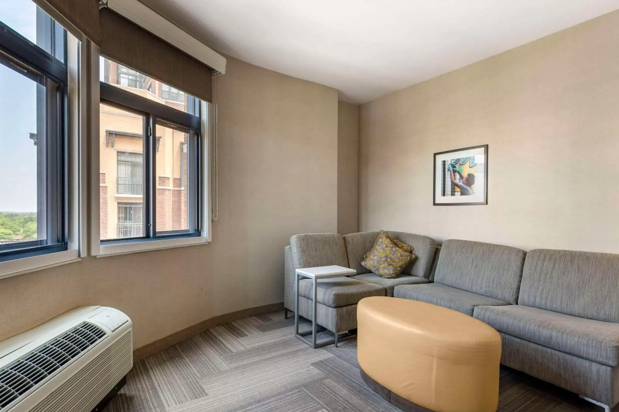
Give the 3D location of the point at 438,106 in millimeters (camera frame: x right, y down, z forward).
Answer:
(1551, -1189, 3978)

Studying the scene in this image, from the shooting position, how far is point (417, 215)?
4.17m

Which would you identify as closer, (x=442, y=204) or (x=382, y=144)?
(x=442, y=204)

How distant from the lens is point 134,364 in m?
2.52

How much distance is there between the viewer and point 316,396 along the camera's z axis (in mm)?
2109

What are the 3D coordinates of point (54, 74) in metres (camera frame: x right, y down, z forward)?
(-1.59, -0.82, 2.07)

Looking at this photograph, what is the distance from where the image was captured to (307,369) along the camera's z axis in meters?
2.48

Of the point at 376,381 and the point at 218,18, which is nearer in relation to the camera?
the point at 376,381

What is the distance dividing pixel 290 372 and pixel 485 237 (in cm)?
245

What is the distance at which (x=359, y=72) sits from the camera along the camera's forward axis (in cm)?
389

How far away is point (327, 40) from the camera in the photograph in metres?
3.15

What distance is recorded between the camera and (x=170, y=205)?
9.96 feet

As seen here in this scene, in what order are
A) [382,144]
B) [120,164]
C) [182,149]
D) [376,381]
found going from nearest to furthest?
[376,381], [120,164], [182,149], [382,144]

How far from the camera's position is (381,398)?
208 centimetres

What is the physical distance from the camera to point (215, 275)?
11.1 feet

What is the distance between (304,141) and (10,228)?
3024mm

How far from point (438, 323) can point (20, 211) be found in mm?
2498

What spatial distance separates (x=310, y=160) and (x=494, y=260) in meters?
2.37

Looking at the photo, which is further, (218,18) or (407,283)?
(407,283)

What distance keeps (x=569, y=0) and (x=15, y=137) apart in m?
3.85

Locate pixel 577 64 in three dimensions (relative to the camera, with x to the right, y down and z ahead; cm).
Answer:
(229, -121, 285)

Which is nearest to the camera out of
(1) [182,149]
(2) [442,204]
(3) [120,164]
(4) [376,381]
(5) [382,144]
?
(4) [376,381]

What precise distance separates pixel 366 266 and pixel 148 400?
2.54m
